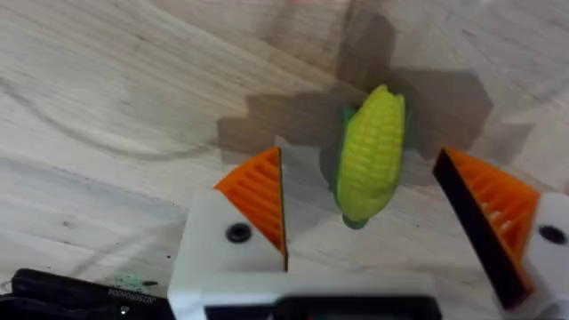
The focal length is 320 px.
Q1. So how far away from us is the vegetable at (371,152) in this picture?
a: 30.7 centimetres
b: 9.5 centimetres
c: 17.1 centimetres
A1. c

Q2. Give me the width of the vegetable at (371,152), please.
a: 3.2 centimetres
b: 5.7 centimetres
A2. a

